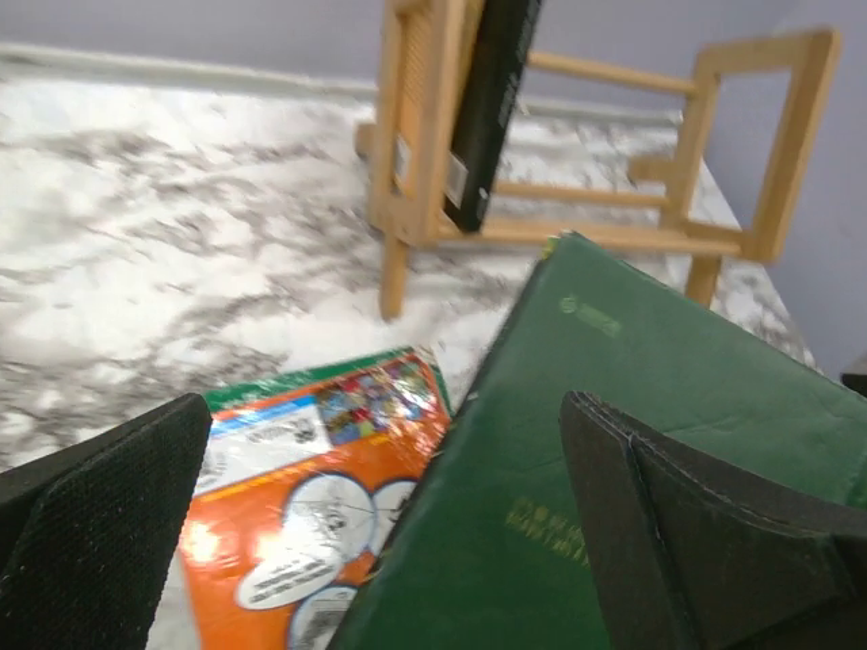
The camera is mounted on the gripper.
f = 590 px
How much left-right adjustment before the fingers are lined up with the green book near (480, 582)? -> right 1.2 in
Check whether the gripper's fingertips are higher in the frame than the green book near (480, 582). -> yes
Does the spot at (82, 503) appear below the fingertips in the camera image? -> yes
